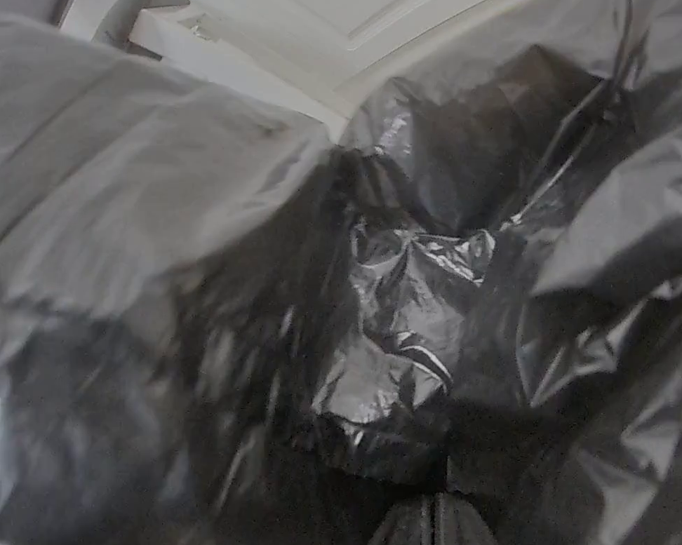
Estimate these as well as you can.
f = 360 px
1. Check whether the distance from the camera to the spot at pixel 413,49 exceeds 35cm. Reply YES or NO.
YES
